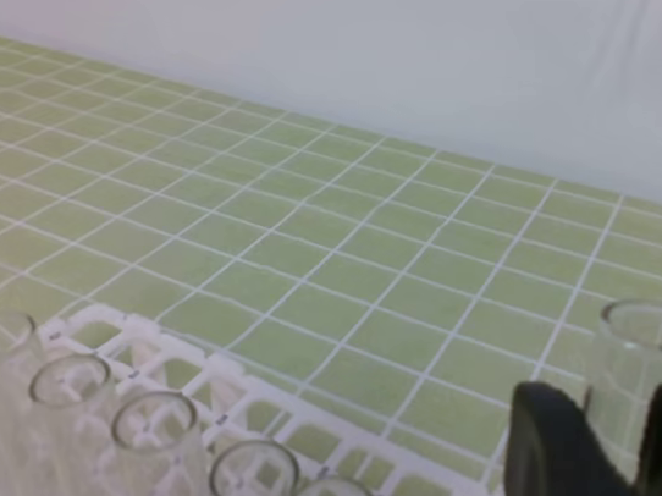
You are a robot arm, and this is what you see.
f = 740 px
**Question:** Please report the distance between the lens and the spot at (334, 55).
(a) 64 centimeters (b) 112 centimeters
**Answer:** (a) 64 centimeters

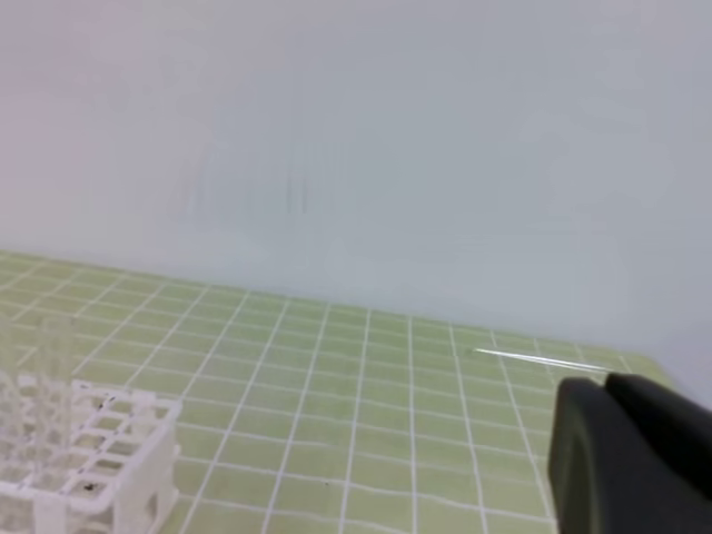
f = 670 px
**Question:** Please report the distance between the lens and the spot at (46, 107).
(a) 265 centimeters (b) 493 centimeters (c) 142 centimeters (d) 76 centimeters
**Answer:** (d) 76 centimeters

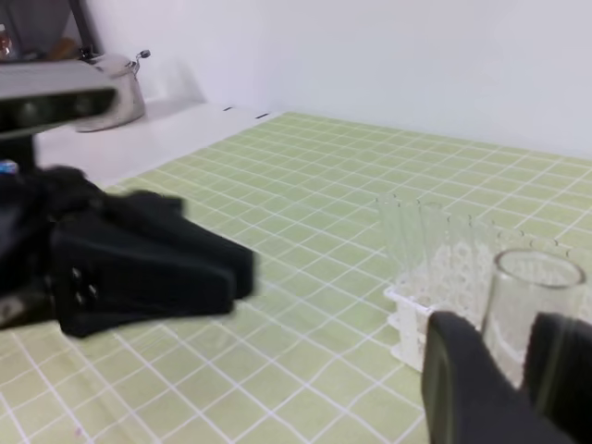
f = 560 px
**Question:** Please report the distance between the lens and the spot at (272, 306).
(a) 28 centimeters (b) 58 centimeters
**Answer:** (b) 58 centimeters

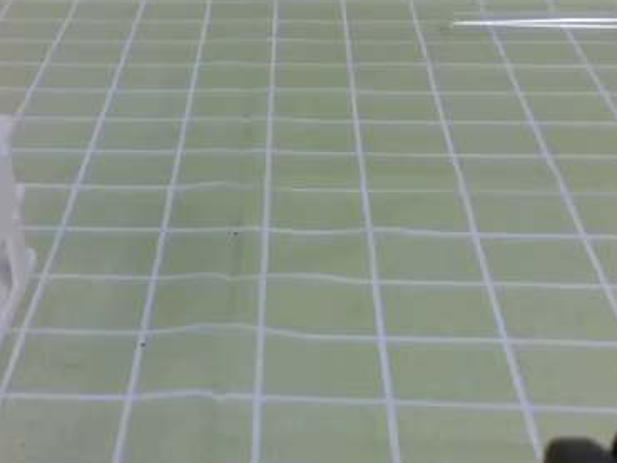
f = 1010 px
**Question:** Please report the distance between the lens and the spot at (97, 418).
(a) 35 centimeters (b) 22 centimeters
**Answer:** (a) 35 centimeters

